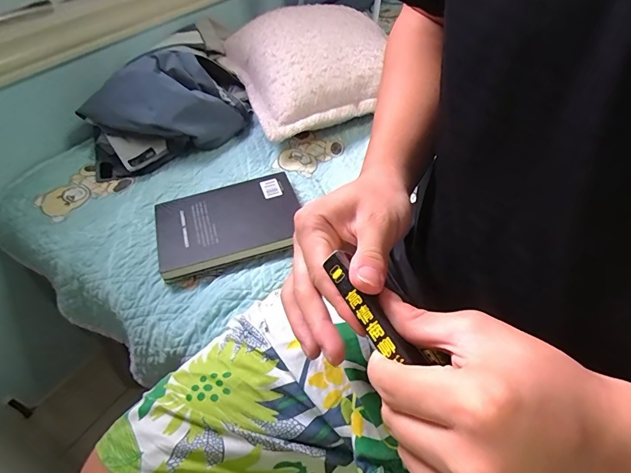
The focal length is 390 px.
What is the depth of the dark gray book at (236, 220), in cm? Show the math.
Endpoints: (157, 244), (300, 205)
Actual size ≈ 22.0 cm
Size in the image = √((300 − 157)² + (244 − 205)²) = 148 px
Distance = focal length × actual size / size in the image = 390 × 22.0 / 148 = 58.0 cm
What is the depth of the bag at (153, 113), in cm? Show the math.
Endpoints: (95, 150), (247, 97)
Actual size ≈ 29.4 cm
Size in the image = √((247 − 95)² + (150 − 97)²) = 161 px
Distance = focal length × actual size / size in the image = 390 × 29.4 / 161 = 71.2 cm
